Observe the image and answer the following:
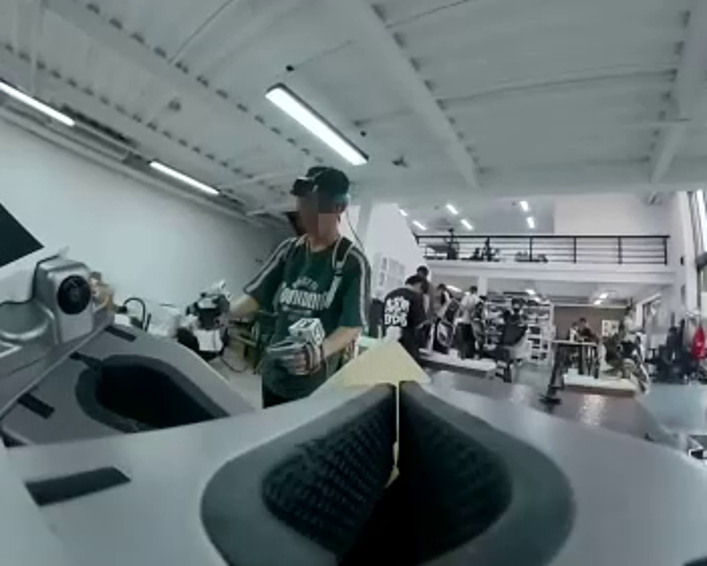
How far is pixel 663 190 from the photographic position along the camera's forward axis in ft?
6.991

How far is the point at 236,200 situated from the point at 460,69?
180.15 inches

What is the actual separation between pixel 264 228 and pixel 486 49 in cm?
501.8

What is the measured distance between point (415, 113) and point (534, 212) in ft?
10.461

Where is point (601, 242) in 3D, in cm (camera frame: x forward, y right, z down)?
(417.4, 422.4, -55.6)

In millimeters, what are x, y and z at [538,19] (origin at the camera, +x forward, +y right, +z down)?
(1222, 1118, -1607)

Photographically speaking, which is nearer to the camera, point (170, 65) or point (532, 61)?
point (532, 61)

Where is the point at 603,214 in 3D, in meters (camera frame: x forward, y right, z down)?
(4.098, 4.279, -1.048)

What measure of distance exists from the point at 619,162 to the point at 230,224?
6000 millimetres

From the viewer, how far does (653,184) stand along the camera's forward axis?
213.8cm

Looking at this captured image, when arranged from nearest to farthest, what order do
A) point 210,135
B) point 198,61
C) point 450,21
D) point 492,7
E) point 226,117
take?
point 492,7
point 450,21
point 198,61
point 226,117
point 210,135

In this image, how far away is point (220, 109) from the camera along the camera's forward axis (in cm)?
291.5

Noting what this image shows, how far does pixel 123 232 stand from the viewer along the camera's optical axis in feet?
14.558

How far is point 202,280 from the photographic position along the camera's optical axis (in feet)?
17.334

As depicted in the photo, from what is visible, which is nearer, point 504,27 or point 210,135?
point 504,27

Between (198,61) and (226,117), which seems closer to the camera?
(198,61)

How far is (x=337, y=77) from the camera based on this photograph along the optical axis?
2254 millimetres

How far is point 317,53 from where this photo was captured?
2012 millimetres

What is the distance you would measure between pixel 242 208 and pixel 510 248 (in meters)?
4.999

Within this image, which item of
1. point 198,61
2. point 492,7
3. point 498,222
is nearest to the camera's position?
point 492,7

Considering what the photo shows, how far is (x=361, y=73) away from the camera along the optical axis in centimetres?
214.9

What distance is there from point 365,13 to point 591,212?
4959 millimetres

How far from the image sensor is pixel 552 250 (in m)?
4.655
